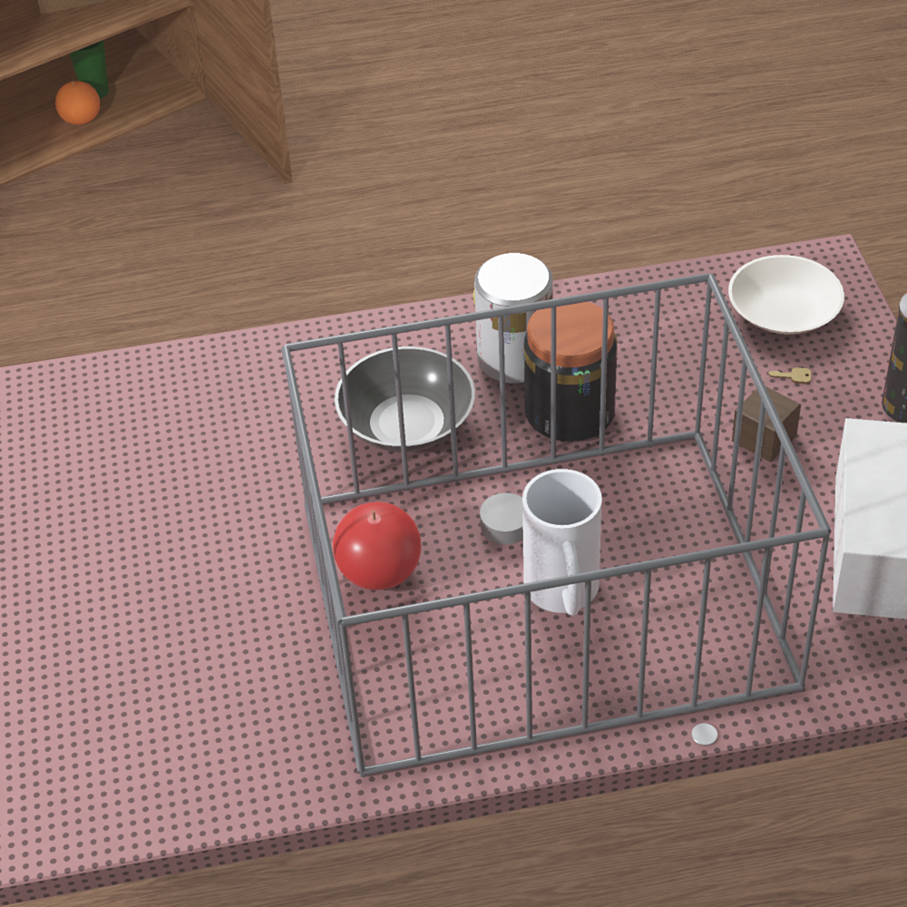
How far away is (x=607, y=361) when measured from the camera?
5.524 feet

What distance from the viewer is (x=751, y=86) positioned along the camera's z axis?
3335 millimetres

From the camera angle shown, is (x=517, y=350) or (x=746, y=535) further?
(x=517, y=350)

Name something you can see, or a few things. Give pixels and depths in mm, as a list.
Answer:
- bowl (785,294): 1869 mm
- cap (502,518): 1660 mm

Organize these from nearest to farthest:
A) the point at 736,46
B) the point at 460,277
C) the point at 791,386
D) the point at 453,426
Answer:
the point at 453,426, the point at 791,386, the point at 460,277, the point at 736,46

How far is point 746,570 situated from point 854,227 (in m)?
1.559

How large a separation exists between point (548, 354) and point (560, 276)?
53.30 inches

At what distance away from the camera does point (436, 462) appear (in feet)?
5.692

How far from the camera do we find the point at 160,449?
1.760 meters

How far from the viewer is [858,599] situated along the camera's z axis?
1.579m

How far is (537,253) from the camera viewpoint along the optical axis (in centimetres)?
304.6

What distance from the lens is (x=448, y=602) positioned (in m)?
1.360

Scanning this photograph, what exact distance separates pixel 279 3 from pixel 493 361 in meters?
1.993

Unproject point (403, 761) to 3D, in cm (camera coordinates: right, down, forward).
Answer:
(-4.1, 24.9, 149.9)

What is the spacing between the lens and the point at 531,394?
1.723 metres

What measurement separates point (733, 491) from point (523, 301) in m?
0.264

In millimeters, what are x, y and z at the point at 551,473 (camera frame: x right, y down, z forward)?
(83, 17, 1568)

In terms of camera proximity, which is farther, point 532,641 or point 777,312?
point 777,312
